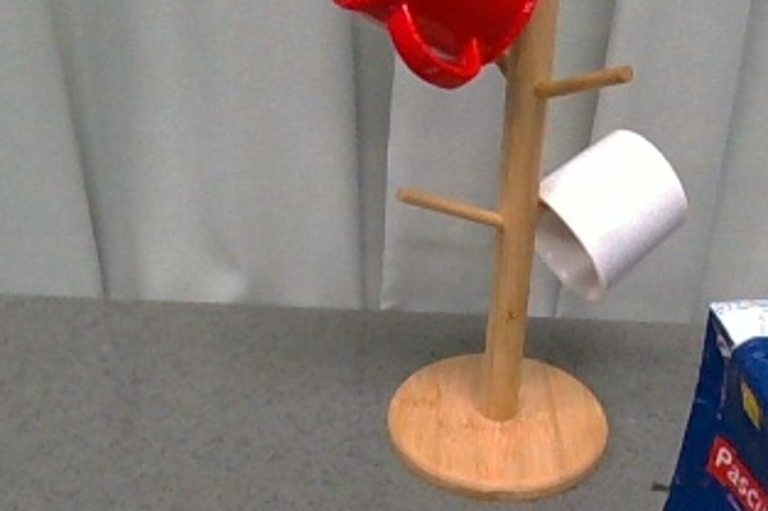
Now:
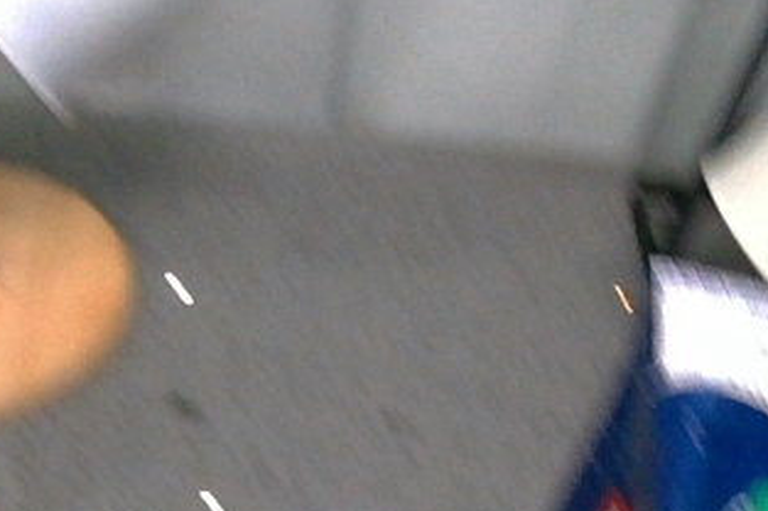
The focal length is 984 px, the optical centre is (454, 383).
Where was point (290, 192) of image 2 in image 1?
[680, 365]
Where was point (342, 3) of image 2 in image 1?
[708, 239]
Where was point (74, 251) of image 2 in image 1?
[572, 400]
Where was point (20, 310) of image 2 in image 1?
[547, 431]
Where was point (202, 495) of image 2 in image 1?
out of view
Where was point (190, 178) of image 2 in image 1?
[612, 358]
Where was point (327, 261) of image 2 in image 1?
hidden
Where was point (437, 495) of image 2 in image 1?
out of view
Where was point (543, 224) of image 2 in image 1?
out of view
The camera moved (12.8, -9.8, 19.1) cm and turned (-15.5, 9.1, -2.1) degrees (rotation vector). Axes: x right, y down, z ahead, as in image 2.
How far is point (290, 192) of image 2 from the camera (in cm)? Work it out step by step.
Match in image 1: (680, 365)
Lens distortion: small
Without the rotation = (680, 365) rotated by (15.5, -9.1, 2.1) degrees = (530, 100)
Parallax in x = 530 - 290 = 240 px
Pixels from centre = 530 - 454 = 76 px
Depth = (focal length × move right - pixels from centre × move ahead) / parallax = (984 × 12.8 - 76 × 19.1) / 240 = (12595.2 - 1451.6) / 240 = 11143.6 / 240 = 46.4 cm
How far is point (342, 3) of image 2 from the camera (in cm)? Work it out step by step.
Match in image 1: (708, 239)
Lens distortion: small
Without the rotation = (708, 239) rotated by (15.5, -9.1, 2.1) degrees = (569, -36)
Parallax in x = 569 - 342 = 227 px
Pixels from centre = 569 - 454 = 115 px
Depth = (focal length × move right - pixels from centre × move ahead) / parallax = (984 × 12.8 - 115 × 19.1) / 227 = (12595.2 - 2196.5) / 227 = 10398.7 / 227 = 45.8 cm
